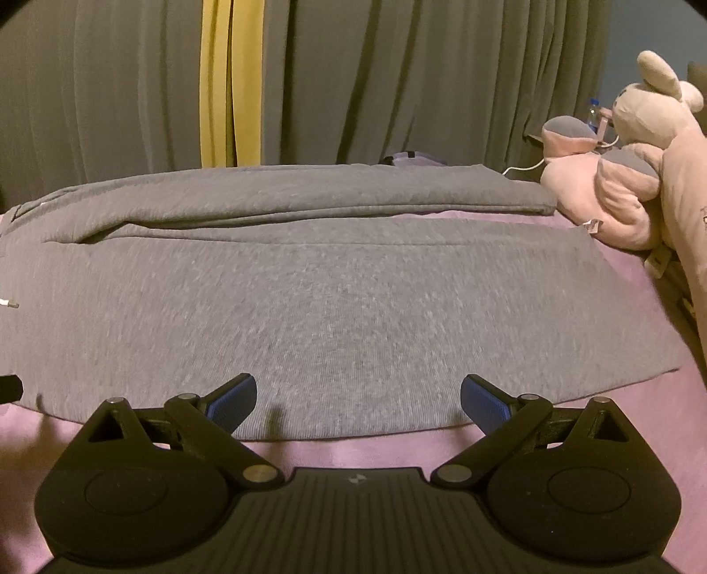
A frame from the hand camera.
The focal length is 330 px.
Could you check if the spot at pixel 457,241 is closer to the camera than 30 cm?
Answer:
no
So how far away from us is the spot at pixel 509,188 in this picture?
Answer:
about 47.6 cm
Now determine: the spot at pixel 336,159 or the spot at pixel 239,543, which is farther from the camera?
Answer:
the spot at pixel 336,159
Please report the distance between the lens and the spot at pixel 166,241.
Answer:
about 30.8 cm
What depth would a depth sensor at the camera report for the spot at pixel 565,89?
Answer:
about 91.3 cm
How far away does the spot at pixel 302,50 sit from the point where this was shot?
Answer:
about 82.5 cm
